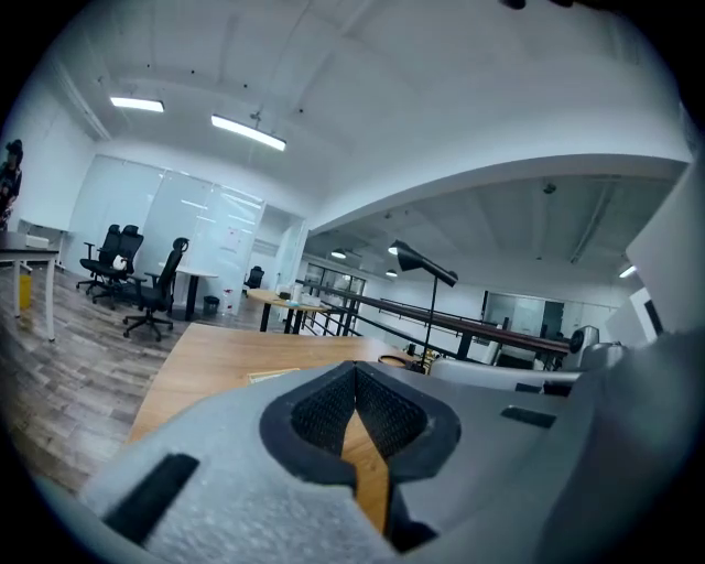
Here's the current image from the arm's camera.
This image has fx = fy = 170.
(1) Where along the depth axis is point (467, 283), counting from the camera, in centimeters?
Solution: Roughly 574.3 centimeters.
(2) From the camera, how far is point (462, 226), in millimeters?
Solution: About 4112 millimeters.
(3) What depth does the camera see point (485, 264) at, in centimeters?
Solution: Roughly 526.6 centimeters.
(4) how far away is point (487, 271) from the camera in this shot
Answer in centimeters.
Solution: That's 518.7 centimeters.
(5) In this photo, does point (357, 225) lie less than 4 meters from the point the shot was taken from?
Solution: no
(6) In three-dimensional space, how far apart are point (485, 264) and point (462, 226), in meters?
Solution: Roughly 2.373 meters in a straight line.
